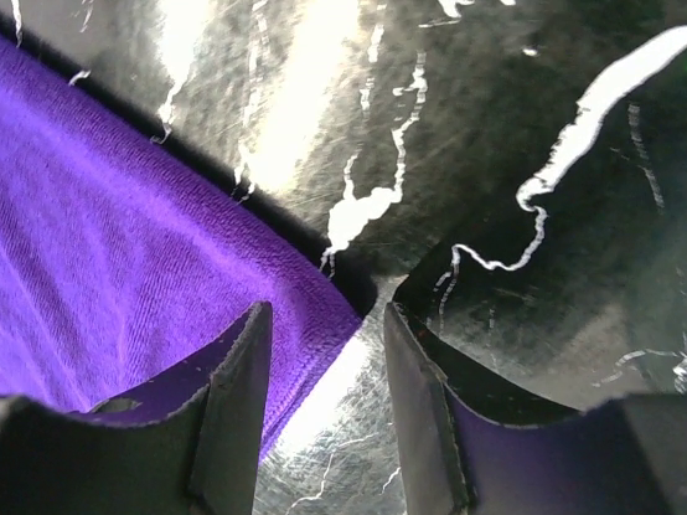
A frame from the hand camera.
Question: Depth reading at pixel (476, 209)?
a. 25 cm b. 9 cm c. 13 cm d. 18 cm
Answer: c

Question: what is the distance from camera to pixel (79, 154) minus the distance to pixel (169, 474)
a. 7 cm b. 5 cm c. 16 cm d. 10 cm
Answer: d

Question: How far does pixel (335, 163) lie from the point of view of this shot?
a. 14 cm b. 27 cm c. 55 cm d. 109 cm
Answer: a

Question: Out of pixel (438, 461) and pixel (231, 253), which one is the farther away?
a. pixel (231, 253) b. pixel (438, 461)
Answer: a

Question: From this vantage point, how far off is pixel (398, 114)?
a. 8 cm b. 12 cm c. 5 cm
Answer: b

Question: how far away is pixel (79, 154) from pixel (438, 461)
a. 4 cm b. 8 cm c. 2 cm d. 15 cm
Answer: d

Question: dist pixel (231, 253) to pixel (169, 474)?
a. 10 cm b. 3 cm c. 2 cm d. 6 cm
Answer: a

